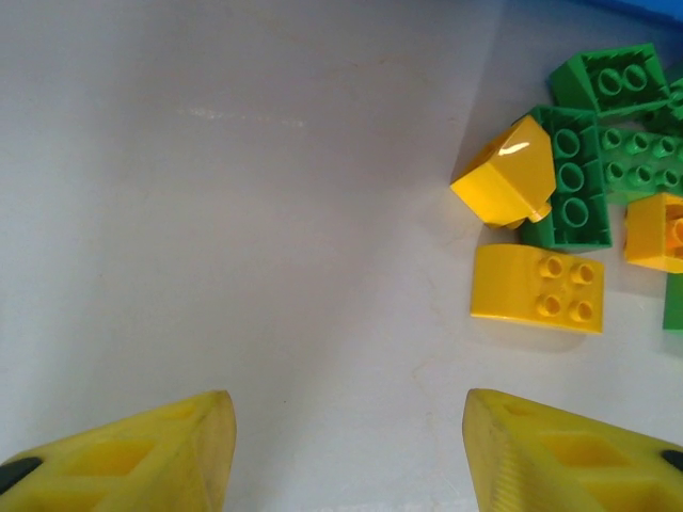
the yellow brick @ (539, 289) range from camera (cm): 17.2
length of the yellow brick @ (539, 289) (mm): 57
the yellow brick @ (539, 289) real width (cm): 3.1
